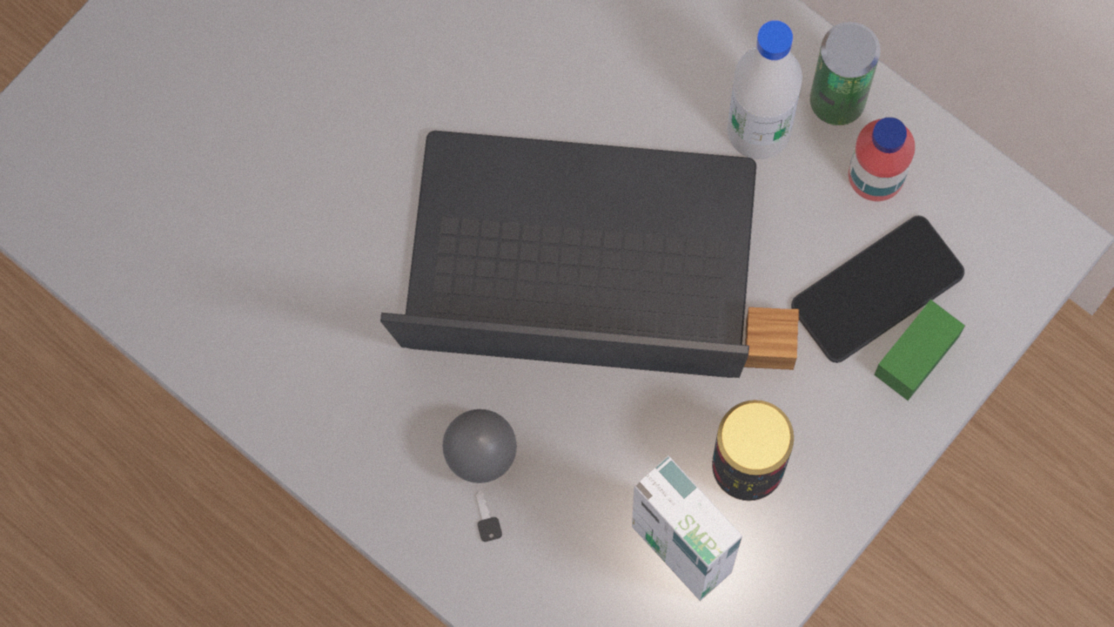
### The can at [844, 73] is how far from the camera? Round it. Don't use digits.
Two hundred twenty-three centimetres.

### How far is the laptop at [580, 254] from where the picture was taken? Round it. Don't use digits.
Two hundred thirty-two centimetres.

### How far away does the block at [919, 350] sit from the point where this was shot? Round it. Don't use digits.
Two hundred twenty-six centimetres.

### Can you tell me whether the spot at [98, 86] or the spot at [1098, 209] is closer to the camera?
The spot at [98, 86].

